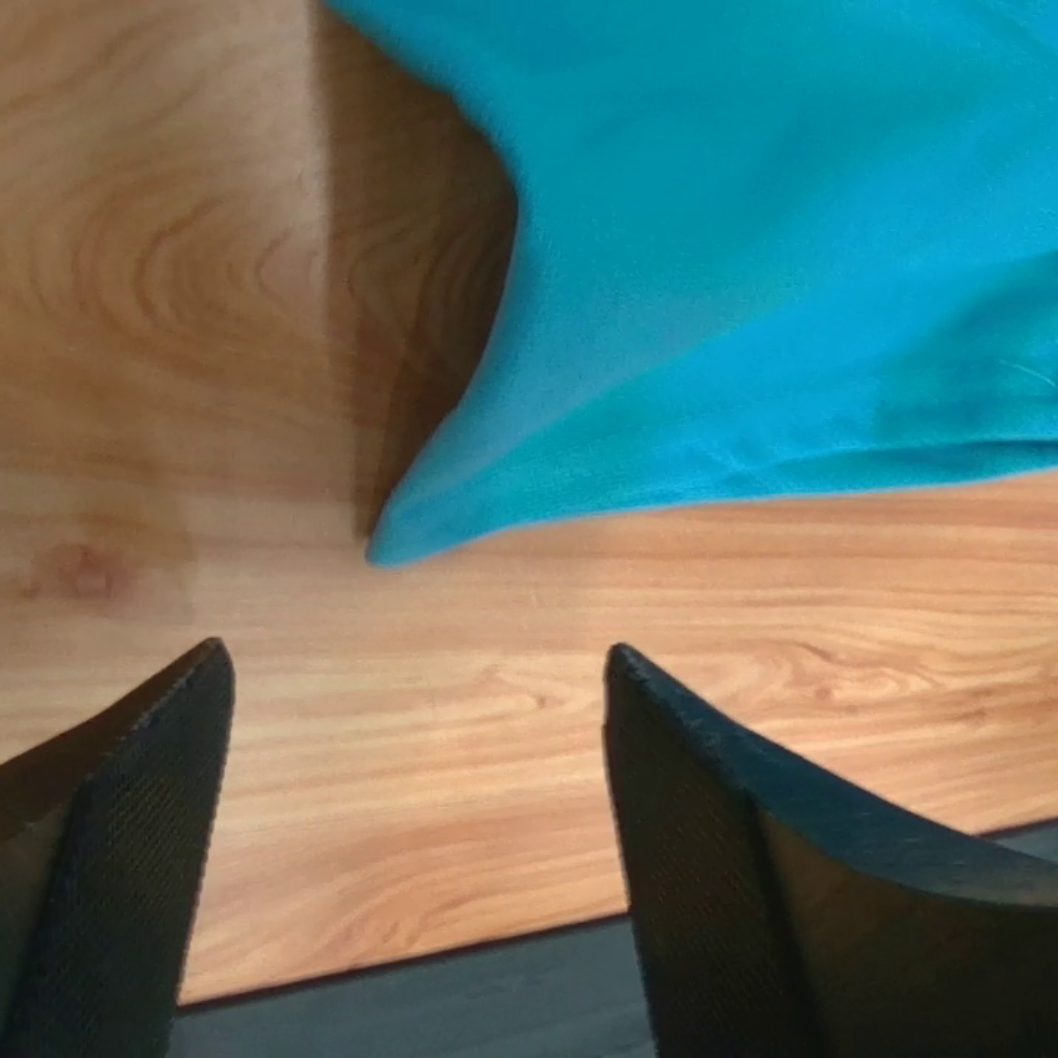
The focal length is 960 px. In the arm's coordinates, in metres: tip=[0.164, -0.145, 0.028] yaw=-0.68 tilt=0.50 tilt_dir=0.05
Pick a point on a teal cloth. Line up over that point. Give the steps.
Teal cloth: pixel (841, 181)
Going straight down, the gripper lands at: (363, 576)
Offset right in the picture ≈ 0.069 m
Offset up in the picture ≈ 0.066 m
Picture right, in the arm's axes = (cos(yaw), sin(yaw)) = (cos(-0.68), sin(-0.68)) = (0.778, -0.629)
Picture up, in the arm's axes = (-sin(yaw), cos(yaw)) = (0.629, 0.778)
Move = offset right × picture right + offset up × picture up = 0.069 × (0.778, -0.629) + 0.066 × (0.629, 0.778) = (0.095, 0.008) m
New position = tip + move = (0.164, -0.145) + (0.095, 0.008) = (0.259, -0.137) m
Length of the move = √(0.095² + 0.008²) = 0.095 m
Lined up already (within 0.02 m)? 0.095 ≥ 0.02, so no
